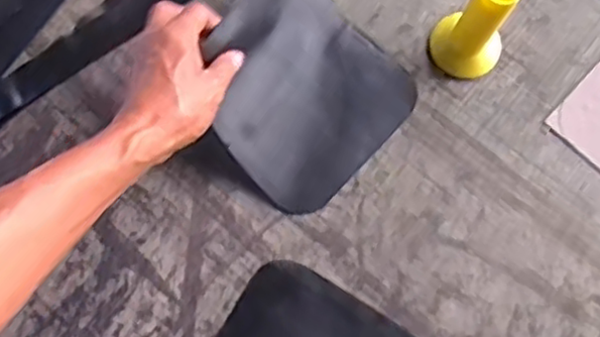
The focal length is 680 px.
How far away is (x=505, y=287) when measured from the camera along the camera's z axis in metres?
0.571

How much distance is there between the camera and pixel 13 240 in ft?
1.237

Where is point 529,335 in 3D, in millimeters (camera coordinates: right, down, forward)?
(184, 133, 563)

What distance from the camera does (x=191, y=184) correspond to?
58.2 cm

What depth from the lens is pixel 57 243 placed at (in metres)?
0.408

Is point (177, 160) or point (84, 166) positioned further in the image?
point (177, 160)

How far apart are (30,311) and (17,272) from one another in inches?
7.93

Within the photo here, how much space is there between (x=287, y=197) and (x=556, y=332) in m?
0.241

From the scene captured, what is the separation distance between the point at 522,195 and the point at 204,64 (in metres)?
0.291

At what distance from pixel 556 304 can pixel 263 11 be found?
0.339 metres

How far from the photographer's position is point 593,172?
23.31 inches

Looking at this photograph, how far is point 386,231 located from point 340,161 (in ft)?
0.230

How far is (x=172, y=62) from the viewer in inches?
18.29

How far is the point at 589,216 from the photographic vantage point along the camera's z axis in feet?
1.920

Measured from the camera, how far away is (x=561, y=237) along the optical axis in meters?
0.581

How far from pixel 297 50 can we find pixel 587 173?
269 mm

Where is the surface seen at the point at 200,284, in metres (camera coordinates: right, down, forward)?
(-0.082, 0.094, 0.566)

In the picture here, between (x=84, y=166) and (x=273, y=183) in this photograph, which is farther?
(x=273, y=183)

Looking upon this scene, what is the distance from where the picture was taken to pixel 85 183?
1.359 ft

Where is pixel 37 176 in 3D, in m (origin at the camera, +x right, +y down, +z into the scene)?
(-0.155, 0.004, 0.402)
